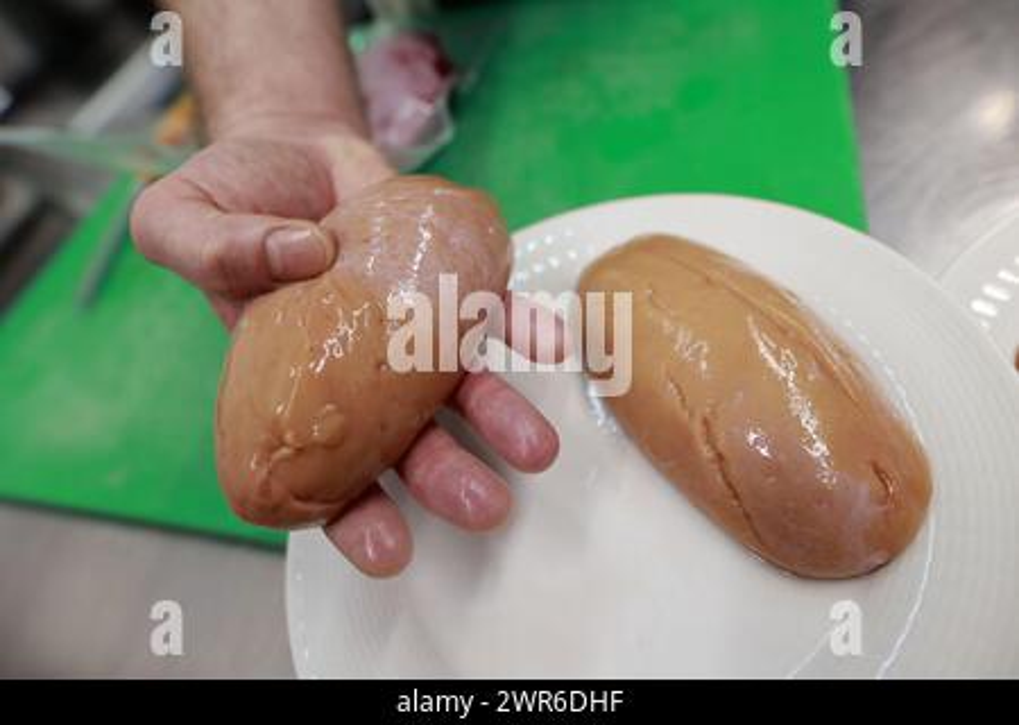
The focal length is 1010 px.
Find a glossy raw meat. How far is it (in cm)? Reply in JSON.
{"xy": [764, 413], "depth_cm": 37.4}
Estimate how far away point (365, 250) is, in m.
0.377
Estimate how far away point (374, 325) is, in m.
0.367
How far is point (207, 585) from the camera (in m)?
0.483
